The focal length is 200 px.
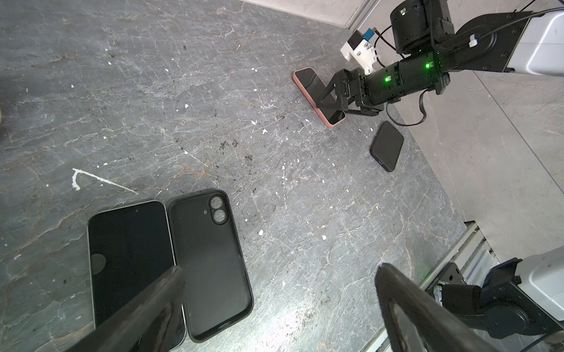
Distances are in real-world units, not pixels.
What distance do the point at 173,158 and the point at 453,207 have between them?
2.284 ft

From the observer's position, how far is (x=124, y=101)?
0.277 meters

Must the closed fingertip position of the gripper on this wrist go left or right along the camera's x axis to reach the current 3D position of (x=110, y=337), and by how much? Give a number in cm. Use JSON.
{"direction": "left", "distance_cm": 4.9}

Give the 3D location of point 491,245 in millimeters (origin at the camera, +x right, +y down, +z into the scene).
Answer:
(585, 204, 551)

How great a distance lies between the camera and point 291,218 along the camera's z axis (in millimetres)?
317

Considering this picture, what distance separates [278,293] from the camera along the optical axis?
266mm

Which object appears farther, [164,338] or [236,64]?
[236,64]

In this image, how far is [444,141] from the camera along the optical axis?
603mm

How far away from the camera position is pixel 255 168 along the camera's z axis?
0.325 metres

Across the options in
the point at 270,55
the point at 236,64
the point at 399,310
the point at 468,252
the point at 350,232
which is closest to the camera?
the point at 399,310

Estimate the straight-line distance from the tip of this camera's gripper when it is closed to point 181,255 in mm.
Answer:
189

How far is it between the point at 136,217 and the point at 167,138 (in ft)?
0.357

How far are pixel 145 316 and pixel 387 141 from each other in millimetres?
562

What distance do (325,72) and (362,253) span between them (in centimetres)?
42.8

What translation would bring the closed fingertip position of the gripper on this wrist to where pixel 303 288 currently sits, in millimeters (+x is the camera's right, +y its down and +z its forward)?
(31, 111, 187)

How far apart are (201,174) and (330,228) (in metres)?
0.227

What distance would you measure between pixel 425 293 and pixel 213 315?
234 millimetres

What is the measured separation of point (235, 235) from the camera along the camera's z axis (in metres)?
0.267

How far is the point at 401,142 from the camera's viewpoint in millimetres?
542

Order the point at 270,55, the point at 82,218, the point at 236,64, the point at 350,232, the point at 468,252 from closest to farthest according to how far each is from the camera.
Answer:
the point at 82,218 < the point at 350,232 < the point at 236,64 < the point at 270,55 < the point at 468,252

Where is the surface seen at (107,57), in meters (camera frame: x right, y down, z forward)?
(-0.257, -0.154, 0.291)

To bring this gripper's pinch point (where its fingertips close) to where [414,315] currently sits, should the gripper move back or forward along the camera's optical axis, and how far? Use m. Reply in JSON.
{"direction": "back", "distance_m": 0.026}

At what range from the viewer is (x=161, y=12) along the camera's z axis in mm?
368

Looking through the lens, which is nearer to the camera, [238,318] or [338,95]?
[238,318]

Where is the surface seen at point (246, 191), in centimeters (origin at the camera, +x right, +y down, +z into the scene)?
(-5.4, 3.3, 30.3)

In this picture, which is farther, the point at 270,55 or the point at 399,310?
the point at 270,55

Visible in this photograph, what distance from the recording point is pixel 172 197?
0.841 ft
